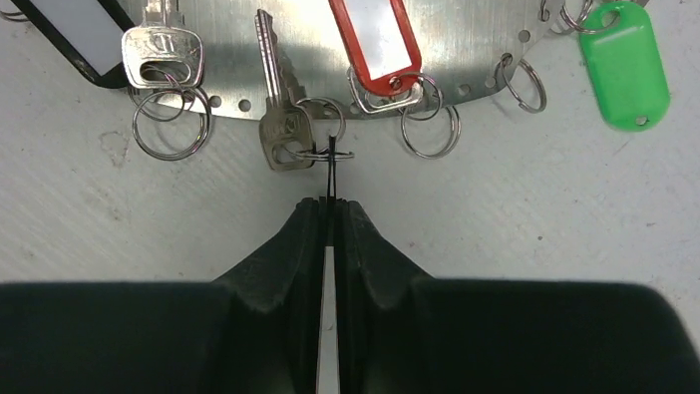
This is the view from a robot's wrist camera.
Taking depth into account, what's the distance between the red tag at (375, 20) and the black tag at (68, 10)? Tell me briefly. Just about 9.4 cm.
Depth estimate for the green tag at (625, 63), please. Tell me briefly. Estimated at 15.5 cm.
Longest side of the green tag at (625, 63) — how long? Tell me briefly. close to 4.9 cm
